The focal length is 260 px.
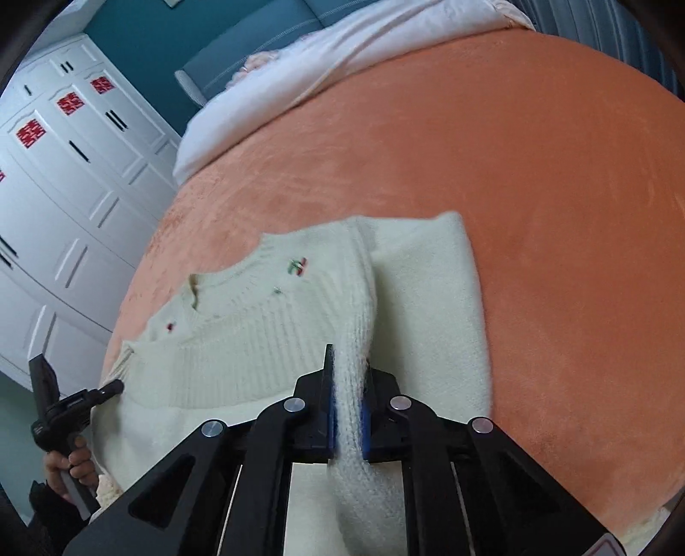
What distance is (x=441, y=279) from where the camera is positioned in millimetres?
161

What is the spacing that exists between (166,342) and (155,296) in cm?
22.1

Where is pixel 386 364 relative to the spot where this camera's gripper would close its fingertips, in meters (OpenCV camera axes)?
(0.023, 0.007, 0.019)

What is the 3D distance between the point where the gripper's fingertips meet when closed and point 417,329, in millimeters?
49

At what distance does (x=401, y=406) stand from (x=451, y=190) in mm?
200

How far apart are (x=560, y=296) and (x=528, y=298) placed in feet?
0.075

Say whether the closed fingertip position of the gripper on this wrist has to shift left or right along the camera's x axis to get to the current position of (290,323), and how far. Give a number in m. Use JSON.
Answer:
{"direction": "left", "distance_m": 0.042}

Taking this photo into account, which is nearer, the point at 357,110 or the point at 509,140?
the point at 509,140

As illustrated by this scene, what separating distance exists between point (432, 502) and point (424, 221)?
0.183 metres

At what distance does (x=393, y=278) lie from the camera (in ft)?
0.574

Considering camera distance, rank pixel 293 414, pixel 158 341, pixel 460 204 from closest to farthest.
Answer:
pixel 293 414 < pixel 460 204 < pixel 158 341

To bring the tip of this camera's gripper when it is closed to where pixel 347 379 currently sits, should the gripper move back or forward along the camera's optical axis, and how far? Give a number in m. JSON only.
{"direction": "back", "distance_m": 0.033}

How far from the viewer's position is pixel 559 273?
131mm

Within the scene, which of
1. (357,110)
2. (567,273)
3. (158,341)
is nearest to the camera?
(567,273)

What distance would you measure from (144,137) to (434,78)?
1.946 metres

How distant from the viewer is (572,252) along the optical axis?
0.132m

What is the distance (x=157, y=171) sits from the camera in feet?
4.577

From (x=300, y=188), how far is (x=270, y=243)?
109mm

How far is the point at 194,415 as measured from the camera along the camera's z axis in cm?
20.0

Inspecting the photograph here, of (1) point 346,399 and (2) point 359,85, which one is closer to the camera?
(1) point 346,399

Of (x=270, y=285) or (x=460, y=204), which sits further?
(x=270, y=285)

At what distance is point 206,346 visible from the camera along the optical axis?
239 mm

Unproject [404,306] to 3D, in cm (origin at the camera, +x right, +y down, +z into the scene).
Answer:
(3.7, 1.2, 16.2)

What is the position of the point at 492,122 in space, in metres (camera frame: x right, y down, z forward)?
(0.180, -0.201, 0.242)

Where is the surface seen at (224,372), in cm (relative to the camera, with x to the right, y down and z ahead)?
(-10.4, 7.4, 20.9)

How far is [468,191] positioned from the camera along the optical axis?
0.203m

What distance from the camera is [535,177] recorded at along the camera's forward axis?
0.176 metres
